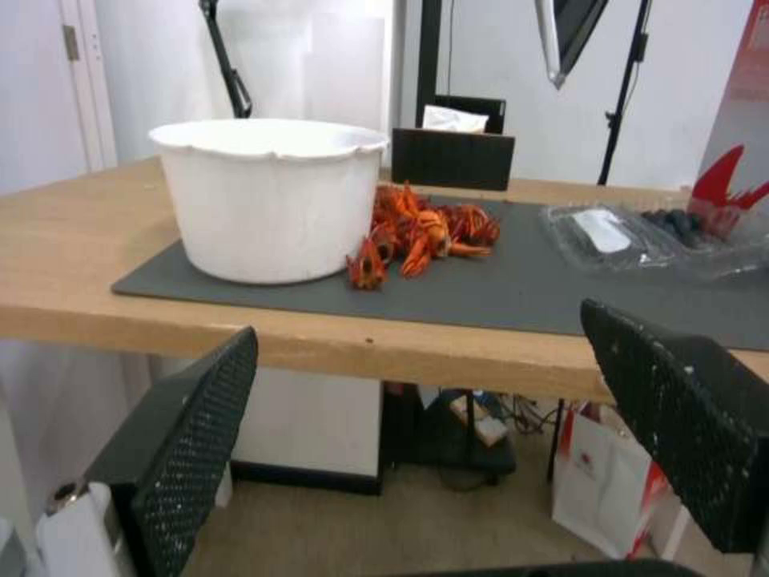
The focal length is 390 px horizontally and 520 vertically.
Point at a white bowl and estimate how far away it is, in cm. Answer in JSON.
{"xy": [273, 195], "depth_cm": 30.5}
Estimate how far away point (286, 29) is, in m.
0.840
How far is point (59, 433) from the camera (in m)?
0.784
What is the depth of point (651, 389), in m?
0.090
